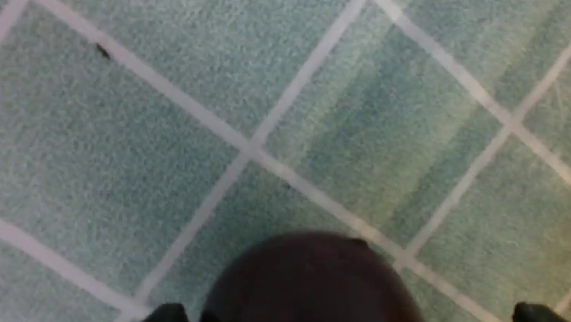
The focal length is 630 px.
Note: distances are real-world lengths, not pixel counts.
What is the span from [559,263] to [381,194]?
54 millimetres

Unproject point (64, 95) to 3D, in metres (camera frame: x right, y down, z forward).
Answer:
(-0.040, -0.012, 0.120)

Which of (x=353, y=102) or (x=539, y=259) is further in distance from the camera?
(x=539, y=259)

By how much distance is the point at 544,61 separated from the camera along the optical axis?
0.137m

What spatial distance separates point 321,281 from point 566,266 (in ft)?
0.257

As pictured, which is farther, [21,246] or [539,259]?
[539,259]

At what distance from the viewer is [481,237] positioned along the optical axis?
0.147 metres

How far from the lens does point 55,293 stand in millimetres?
130

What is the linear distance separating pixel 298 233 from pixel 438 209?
0.038m

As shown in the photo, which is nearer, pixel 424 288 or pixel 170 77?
pixel 170 77

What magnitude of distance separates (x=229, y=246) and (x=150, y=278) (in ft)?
0.057

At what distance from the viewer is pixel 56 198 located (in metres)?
0.125

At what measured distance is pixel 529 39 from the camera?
5.33 inches

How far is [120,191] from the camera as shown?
127mm

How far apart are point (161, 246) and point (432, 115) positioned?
6.4cm

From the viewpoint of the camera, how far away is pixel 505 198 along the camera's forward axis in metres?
0.145

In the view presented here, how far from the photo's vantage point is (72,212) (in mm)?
127

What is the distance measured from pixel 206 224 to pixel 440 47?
61 millimetres

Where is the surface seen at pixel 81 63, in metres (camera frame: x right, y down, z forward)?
(-0.037, -0.017, 0.120)

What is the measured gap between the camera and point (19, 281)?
0.128 metres

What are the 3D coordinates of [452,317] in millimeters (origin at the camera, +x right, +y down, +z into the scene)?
(41, 39, 152)
